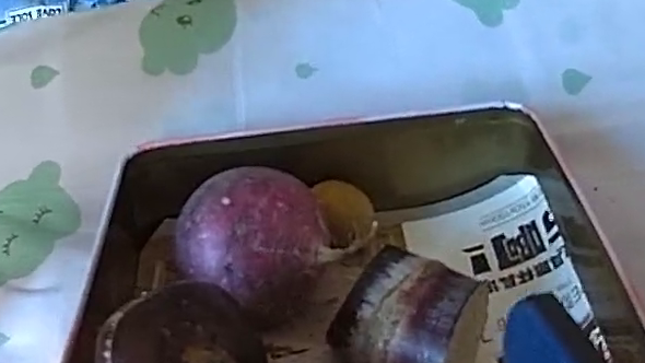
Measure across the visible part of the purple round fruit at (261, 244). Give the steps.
True span ≈ 4.8 cm
Edges: (188, 197), (317, 281)
Span in the image = √((317 - 188)² + (281 - 197)²) = 154 px
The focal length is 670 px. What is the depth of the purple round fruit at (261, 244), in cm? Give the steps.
Depth = focal length · true span / span in the image = 670 · 4.8 / 154 = 20.9 cm
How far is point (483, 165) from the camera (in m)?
0.24
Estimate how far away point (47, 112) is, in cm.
29.5
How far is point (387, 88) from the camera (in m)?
0.28
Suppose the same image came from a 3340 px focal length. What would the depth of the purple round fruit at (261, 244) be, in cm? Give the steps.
Depth = focal length · true span / span in the image = 3340 · 4.8 / 154 = 104.1 cm
